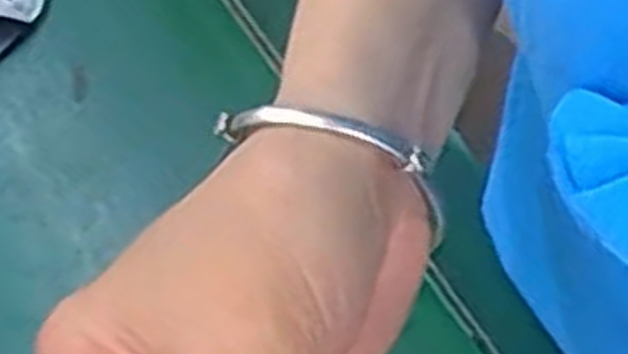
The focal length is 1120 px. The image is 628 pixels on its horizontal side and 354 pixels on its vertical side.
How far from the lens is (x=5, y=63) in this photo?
0.60m

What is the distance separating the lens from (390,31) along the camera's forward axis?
282 mm

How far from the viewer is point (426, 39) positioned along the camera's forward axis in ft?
0.95

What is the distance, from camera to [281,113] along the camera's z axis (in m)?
0.27

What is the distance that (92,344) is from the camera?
0.792 ft

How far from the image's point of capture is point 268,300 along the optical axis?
9.01 inches

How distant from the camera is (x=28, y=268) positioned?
54.3 cm

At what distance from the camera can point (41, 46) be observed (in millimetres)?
611

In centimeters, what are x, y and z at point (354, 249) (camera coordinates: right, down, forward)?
(0.9, 1.5, 24.1)

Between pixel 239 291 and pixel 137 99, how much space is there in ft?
1.25

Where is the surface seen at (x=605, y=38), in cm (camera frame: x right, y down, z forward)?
(6.0, -2.8, 22.3)

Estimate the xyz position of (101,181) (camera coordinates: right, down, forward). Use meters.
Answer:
(-0.102, 0.001, 0.561)

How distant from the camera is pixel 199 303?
0.760 ft

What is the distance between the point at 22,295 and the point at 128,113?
4.18 inches
